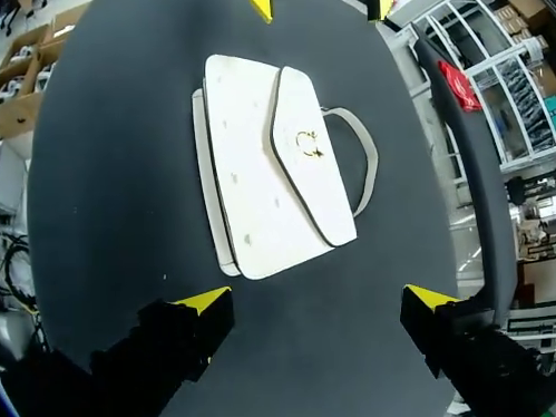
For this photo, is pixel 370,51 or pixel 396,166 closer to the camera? Pixel 396,166.
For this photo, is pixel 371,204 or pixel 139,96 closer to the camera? Pixel 139,96.
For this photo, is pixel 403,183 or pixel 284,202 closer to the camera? Pixel 284,202.
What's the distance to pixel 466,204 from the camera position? ~204.9 centimetres.
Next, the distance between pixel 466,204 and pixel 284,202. ~281.5 centimetres.
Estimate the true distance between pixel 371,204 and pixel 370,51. ~39.1 centimetres.
